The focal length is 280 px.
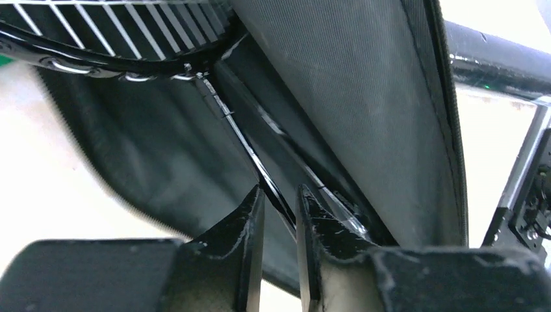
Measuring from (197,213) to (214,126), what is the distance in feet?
0.211

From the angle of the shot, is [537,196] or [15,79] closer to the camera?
[15,79]

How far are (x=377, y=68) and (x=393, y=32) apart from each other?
1.3cm

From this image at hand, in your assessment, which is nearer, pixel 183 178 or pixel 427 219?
pixel 427 219

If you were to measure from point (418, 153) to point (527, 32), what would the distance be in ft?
1.706

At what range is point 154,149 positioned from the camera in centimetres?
19.2

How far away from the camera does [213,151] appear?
0.670 ft

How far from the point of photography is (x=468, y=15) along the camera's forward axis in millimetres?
378

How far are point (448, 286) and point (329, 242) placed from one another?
0.048m

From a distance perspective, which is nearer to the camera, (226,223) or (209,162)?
(226,223)

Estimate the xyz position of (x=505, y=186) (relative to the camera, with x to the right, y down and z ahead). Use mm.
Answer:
(318, 44, 392)

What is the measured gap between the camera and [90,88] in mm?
176

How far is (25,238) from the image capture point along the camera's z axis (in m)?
0.162

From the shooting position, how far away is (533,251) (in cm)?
3.3

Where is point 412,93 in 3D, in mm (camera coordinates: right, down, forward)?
(49, -23, 104)

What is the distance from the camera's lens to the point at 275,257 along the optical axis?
0.224 meters

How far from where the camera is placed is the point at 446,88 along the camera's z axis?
98mm

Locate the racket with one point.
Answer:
[240,140]
